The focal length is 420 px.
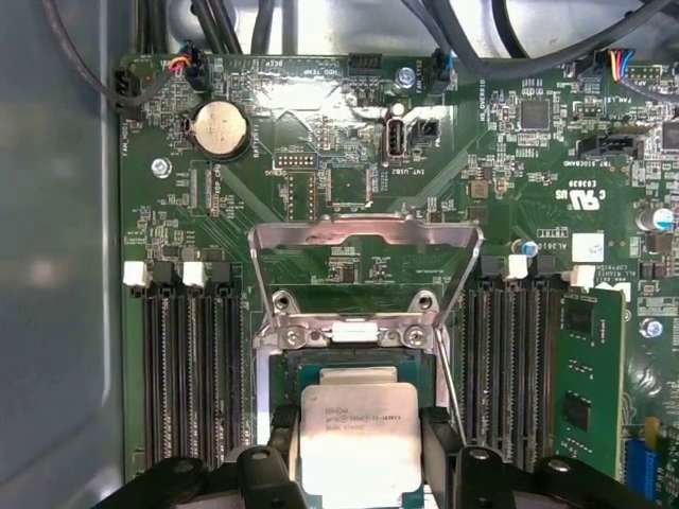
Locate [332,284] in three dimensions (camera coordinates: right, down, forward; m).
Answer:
(-0.002, 0.010, 0.165)

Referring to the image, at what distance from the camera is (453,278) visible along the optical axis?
16.6 cm

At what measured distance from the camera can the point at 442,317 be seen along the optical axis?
166mm

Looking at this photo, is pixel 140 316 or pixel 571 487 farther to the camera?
pixel 140 316

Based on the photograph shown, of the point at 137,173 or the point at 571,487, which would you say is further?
the point at 137,173

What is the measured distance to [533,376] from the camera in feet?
0.54

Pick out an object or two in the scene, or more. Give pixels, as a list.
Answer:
- cpu cover (317, 227)

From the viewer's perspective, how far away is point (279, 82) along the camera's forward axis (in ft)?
0.53

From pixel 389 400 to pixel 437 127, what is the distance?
102mm

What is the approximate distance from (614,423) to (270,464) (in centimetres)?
11.2

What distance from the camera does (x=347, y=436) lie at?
0.15 metres

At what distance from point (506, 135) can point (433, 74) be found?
3.8 cm

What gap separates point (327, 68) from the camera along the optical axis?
163 millimetres

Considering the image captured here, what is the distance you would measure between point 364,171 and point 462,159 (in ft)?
0.13

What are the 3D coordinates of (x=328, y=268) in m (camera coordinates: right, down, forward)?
(-0.003, 0.004, 0.165)

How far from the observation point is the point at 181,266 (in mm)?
161

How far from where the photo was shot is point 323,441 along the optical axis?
151 mm

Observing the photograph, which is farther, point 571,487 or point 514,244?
point 514,244
